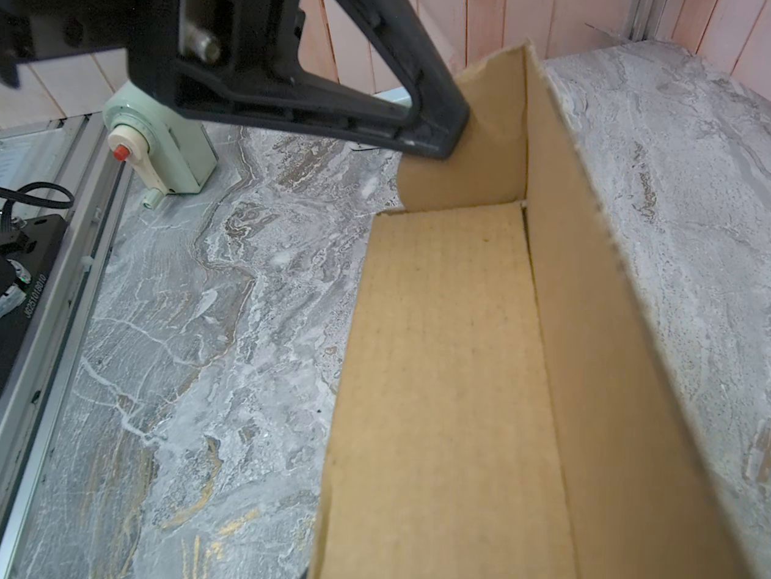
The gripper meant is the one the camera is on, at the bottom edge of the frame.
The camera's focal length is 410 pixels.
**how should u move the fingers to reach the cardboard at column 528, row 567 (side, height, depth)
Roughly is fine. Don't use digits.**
right by one centimetre / up by three centimetres / back by two centimetres

